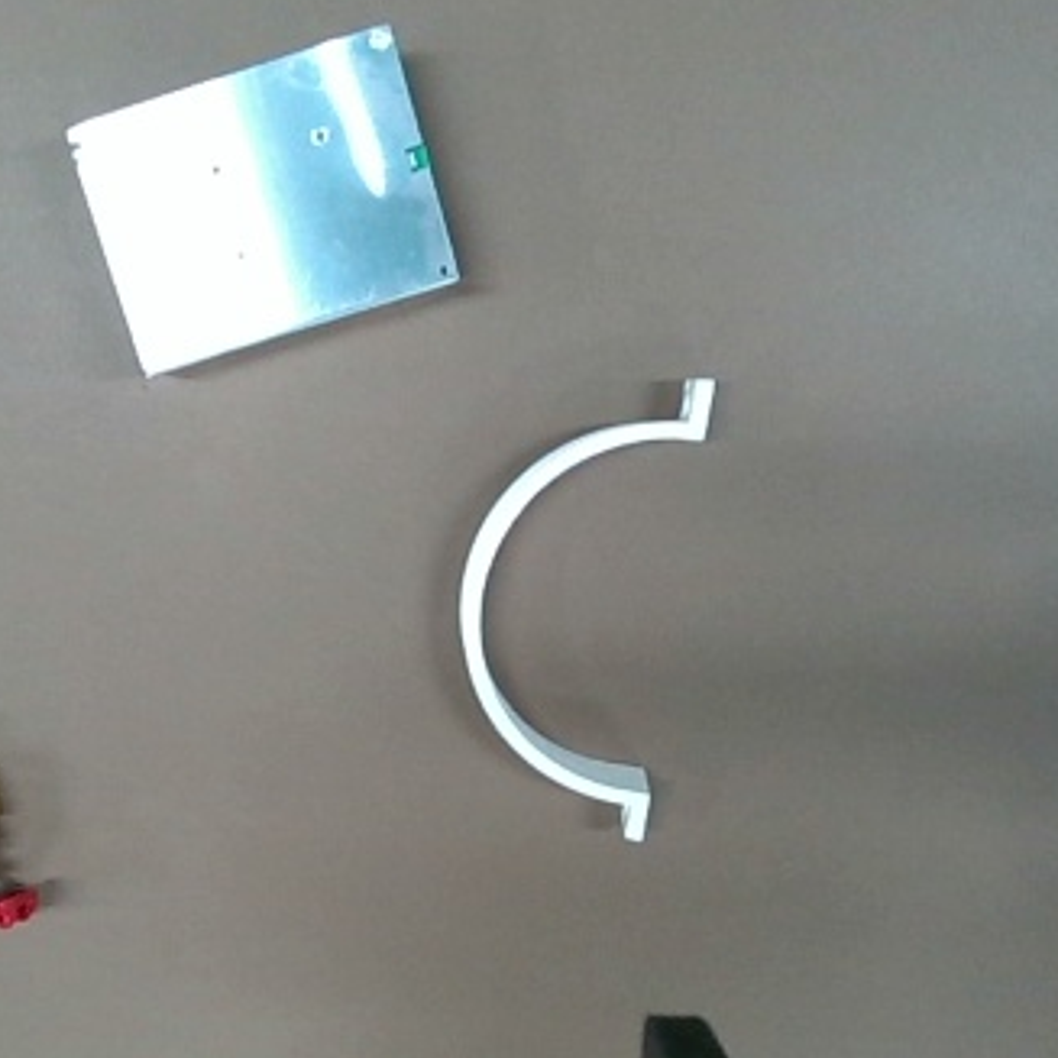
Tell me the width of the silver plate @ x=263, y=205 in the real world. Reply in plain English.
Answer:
The silver plate @ x=263, y=205 measures 12.9 centimetres across.
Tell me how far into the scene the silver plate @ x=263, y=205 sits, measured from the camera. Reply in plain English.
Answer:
Seen from the camera, the silver plate @ x=263, y=205 lies at a depth of 48.3 centimetres.
